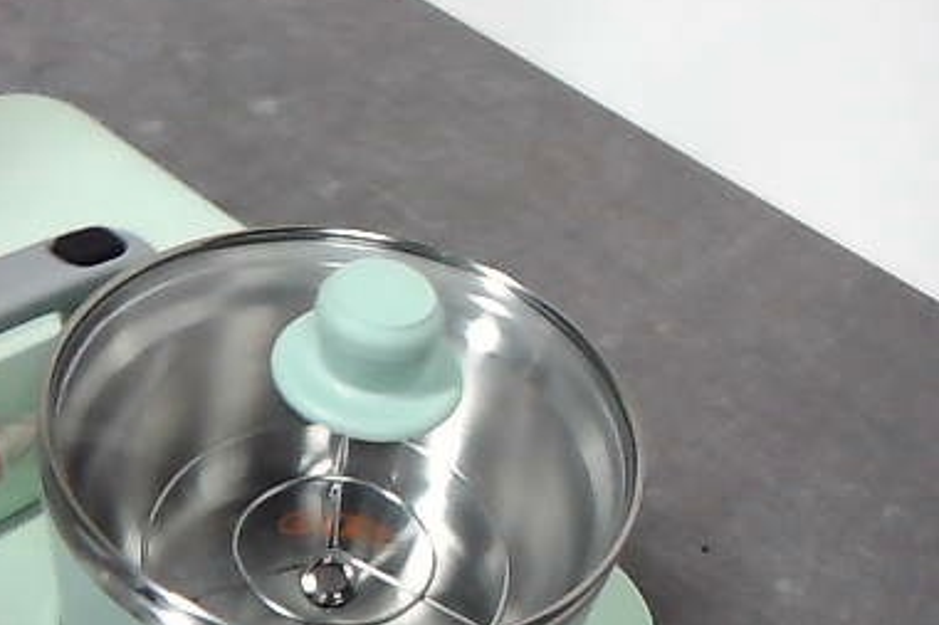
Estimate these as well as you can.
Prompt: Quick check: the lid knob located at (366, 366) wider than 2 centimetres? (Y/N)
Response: Y

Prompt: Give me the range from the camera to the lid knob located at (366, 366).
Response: 271 millimetres

